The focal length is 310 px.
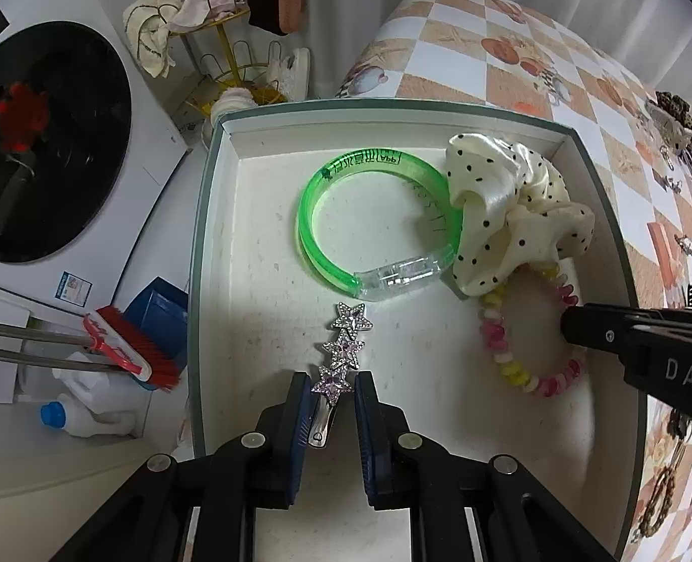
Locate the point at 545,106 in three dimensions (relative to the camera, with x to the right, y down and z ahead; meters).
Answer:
(0.170, -0.151, 0.193)

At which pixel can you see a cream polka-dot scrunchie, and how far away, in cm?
(511, 210), 10.5 cm

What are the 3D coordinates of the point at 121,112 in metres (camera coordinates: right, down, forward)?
(-0.511, -0.406, 0.502)

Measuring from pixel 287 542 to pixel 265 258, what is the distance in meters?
0.139

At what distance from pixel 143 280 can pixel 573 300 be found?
2.959 ft

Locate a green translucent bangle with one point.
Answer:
[325,195]

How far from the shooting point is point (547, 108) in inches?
7.59

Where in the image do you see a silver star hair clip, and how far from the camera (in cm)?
[344, 348], 12.9 cm

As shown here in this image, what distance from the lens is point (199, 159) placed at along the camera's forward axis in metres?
0.846

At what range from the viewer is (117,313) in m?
0.636

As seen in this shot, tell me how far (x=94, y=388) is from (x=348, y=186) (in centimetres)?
66.4

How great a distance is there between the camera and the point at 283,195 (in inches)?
6.10

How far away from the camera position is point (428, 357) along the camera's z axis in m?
0.130

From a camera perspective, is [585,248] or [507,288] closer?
[585,248]

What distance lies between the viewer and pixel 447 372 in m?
0.128

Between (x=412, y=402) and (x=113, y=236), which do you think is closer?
(x=412, y=402)

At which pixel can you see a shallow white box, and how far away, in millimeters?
[250,220], 151 millimeters

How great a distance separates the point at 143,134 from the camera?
0.612 metres

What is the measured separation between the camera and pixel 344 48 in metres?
0.654

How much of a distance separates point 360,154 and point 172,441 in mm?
787

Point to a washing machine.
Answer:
[29,145]

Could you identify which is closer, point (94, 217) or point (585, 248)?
point (585, 248)

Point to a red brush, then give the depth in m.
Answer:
[139,346], 0.563 m
